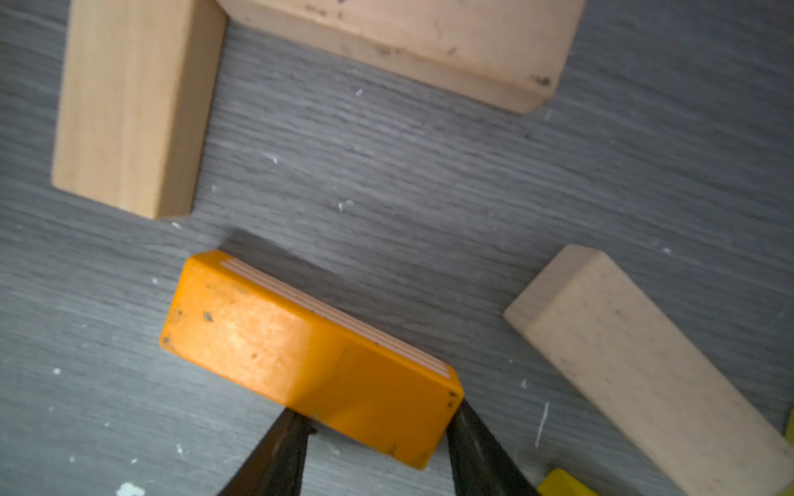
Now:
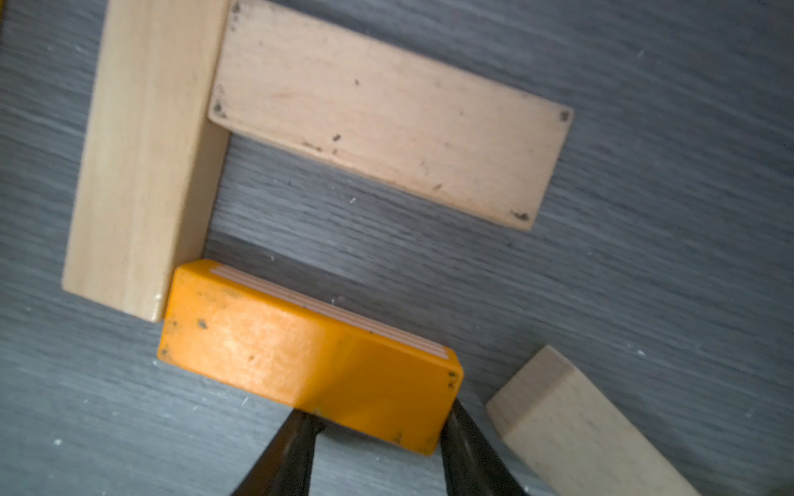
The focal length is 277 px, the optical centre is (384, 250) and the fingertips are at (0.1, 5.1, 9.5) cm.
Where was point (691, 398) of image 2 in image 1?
[720, 298]
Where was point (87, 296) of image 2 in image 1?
[79, 192]
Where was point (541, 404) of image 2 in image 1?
[566, 293]
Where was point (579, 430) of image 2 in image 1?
[606, 321]
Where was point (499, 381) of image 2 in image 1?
[517, 287]
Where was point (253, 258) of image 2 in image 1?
[254, 162]
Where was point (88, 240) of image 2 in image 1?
[77, 128]
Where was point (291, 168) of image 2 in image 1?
[292, 59]
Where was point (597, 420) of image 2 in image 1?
[626, 308]
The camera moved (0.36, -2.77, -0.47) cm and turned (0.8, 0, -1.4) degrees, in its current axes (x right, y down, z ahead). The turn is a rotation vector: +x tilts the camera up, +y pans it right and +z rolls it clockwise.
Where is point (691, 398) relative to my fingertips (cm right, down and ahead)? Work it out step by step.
In image 1: (720, 298)
Lens distortion: small
Without the rotation = (720, 298) rotated by (-0.8, 0, 1.4) degrees = (720, 310)
Shift in y = 310 − 398 = -88 px
Pixels from centre = 310 − 250 = 60 px
Depth = (focal length × move down − pixels from centre × move ahead) / shift = (277 × (-2.77) − 60 × (-0.47)) / (-88) = (-767.29 − (-28.2)) / (-88) = -739.09 / (-88) = 8.4 cm
Right of the camera ≈ 9.4 cm
Down from the camera ≈ 4.2 cm
From the fingertips = (right, down, depth) − fingertips = (9.4, 4.2, 8.4) − (0.1, 5.1, 9.5) = (9.3, -0.9, -1.1) cm
If I closed now, would that point be between the fingertips? no
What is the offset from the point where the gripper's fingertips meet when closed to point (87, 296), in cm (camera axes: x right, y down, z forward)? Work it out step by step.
In image 1: (79, 192)
Lens distortion: small
Without the rotation = (79, 192) rotated by (-0.8, 0, 1.4) degrees = (81, 189)
Shift in y = 189 − 296 = -107 px
Pixels from centre = 189 − 250 = -61 px
Depth = (focal length × move down − pixels from centre × move ahead) / shift = (277 × (-2.77) − (-61) × (-0.47)) / (-107) = (-767.29 − 28.67) / (-107) = -795.96 / (-107) = 7.4 cm
Right of the camera = (x − centre x) × depth / focal length = (87 − 384) × 7.4 / 277 = -7.9 cm
Down from the camera = (y − centre y) × depth / focal length = (296 − 250) × 7.4 / 277 = 1.2 cm
From the fingertips = (right, down, depth) − fingertips = (-7.9, 1.2, 7.4) − (0.1, 5.1, 9.5) = (-8.0, -3.9, -2.1) cm
If I closed now, would that point be between the fingertips? no
